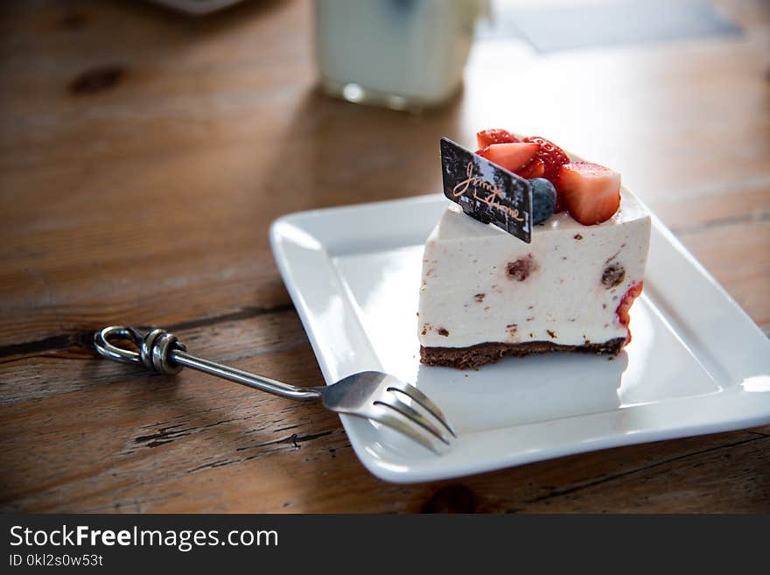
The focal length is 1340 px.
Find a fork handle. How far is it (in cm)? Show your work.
Position in the image: (178, 357)
Edges: (94, 334), (319, 397)
Size in pixels = √((319 - 94)² + (397 - 334)²) = 234 px
True size ≈ 8.6 cm
Depth = focal length · true size / size in pixels = 1340 · 8.6 / 234 = 49.2 cm
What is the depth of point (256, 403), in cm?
48.7
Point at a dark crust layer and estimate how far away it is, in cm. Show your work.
Position in the image: (506, 350)
Edges: (420, 357), (625, 341)
Size in pixels = √((625 - 420)² + (357 - 341)²) = 206 px
True size ≈ 7.8 cm
Depth = focal length · true size / size in pixels = 1340 · 7.8 / 206 = 50.7 cm
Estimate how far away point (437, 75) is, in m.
0.67
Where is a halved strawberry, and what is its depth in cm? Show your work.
Position in the image: (589, 192)
Edges: (560, 167), (614, 213)
Size in pixels = √((614 - 560)² + (213 - 167)²) = 71 px
True size ≈ 2.5 cm
Depth = focal length · true size / size in pixels = 1340 · 2.5 / 71 = 47.2 cm
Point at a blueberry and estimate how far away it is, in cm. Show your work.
Position in the image: (542, 199)
Edges: (542, 178), (542, 222)
Size in pixels = 222 - 178 = 44 px
True size ≈ 1.6 cm
Depth = focal length · true size / size in pixels = 1340 · 1.6 / 44 = 48.7 cm
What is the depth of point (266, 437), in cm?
47.3
